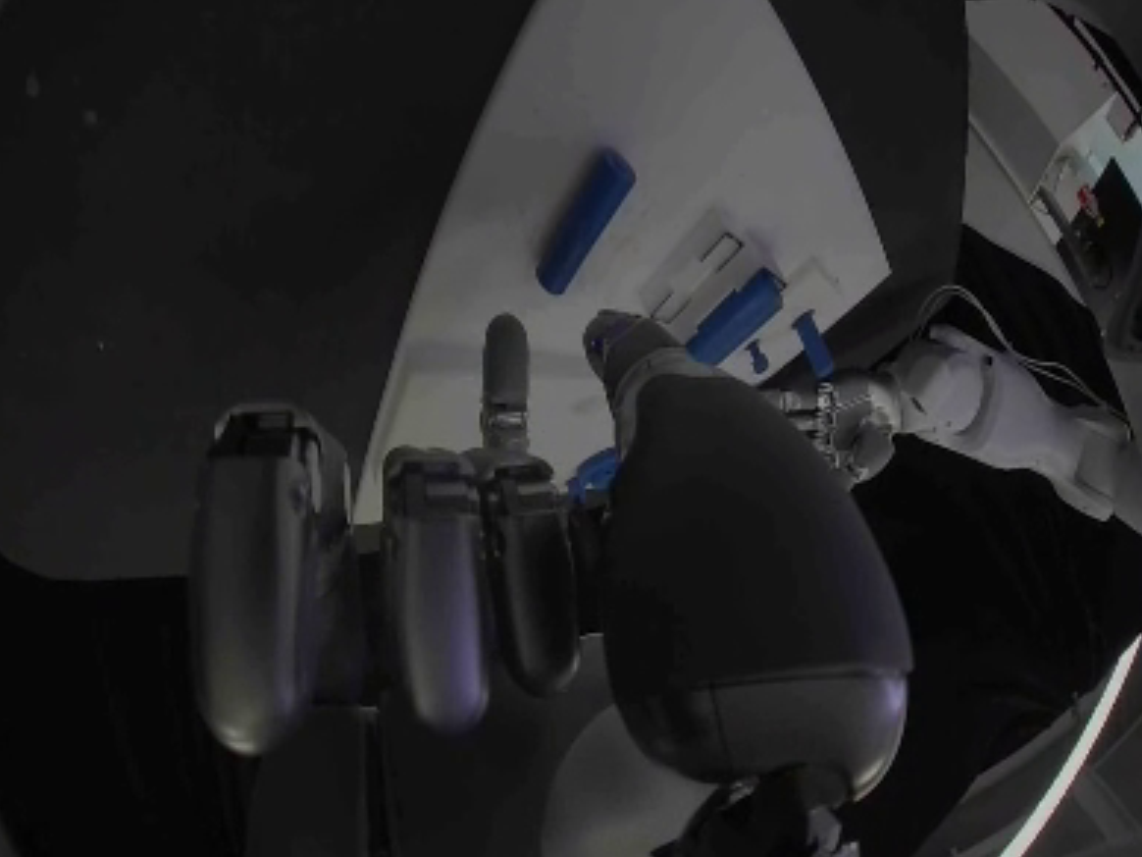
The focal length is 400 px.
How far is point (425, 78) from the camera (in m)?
0.092
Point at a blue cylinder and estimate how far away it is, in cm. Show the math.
Location: (607, 181)
Opposite edges: (545, 289), (622, 160)
Size in pixels = √((622 − 545)² + (289 − 160)²) = 150 px
True size ≈ 5.1 cm
Depth = focal length × true size ÷ size in pixels = 400 × 5.1 ÷ 150 = 13.6 cm
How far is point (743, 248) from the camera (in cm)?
19.5
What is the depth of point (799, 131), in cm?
15.2
